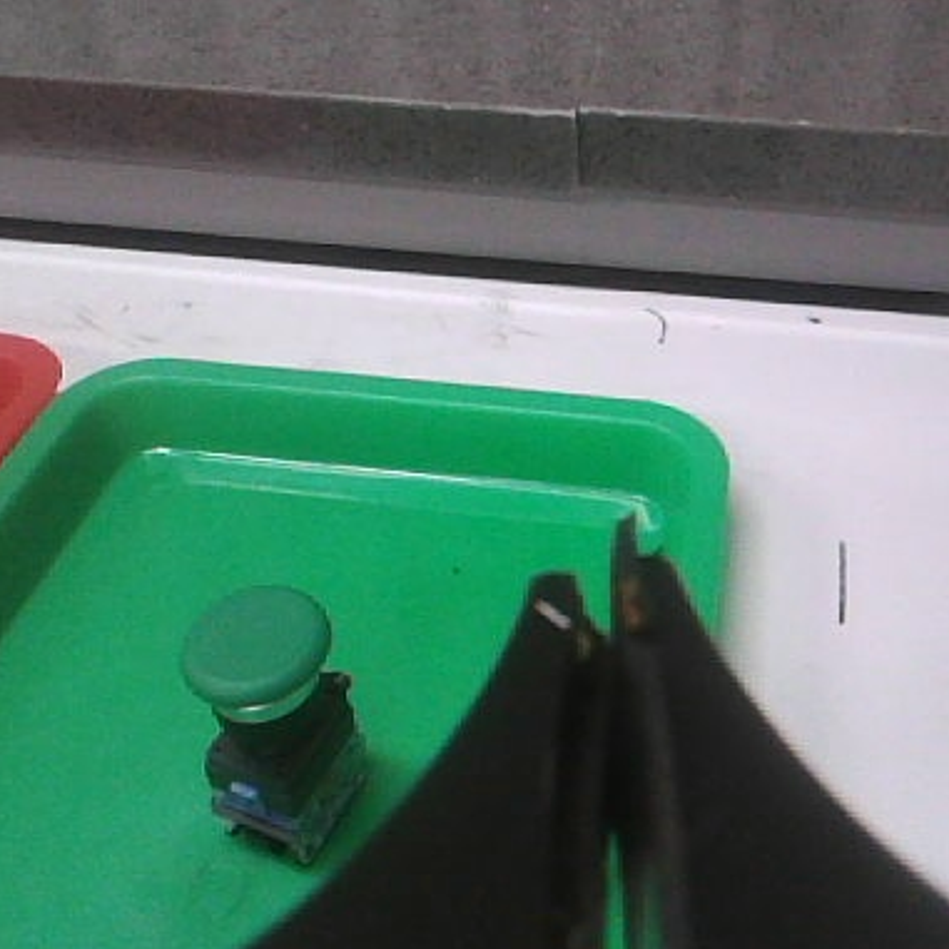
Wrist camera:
Is the width of the green button above 0.02 m?
=> Yep
For this photo, is the green tray or the green button closer to the camera?
=> It's the green button.
